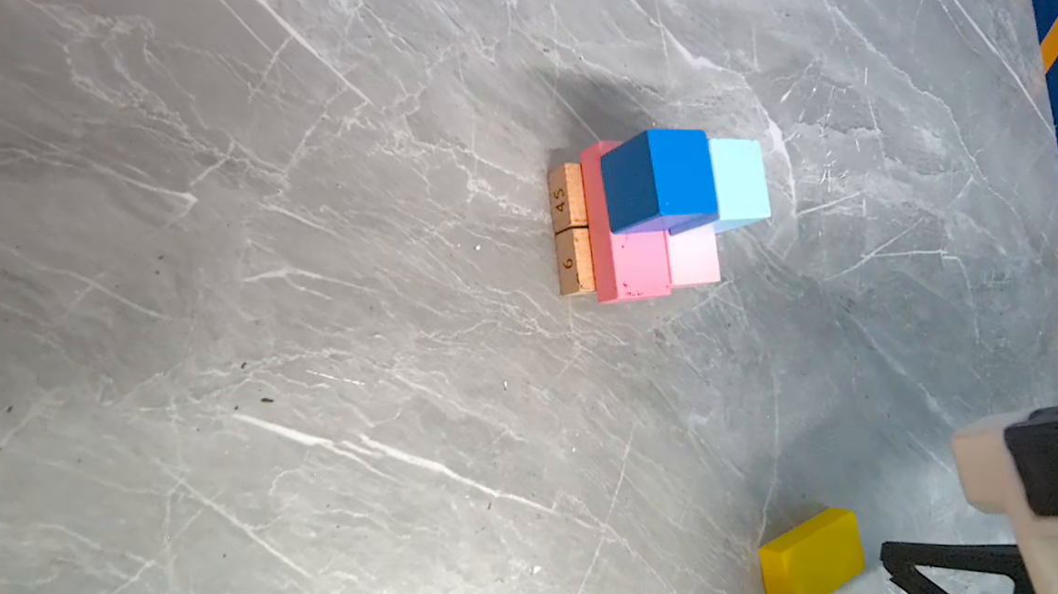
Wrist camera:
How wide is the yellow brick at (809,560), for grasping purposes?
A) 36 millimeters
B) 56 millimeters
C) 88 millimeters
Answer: A
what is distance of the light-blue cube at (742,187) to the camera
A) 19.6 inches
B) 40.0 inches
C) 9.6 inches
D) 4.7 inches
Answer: C
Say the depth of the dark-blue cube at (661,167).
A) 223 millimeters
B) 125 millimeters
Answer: A
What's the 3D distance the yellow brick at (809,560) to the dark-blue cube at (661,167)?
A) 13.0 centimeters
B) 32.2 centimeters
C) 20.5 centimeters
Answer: C
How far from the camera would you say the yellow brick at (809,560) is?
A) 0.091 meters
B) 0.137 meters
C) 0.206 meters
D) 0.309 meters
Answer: D
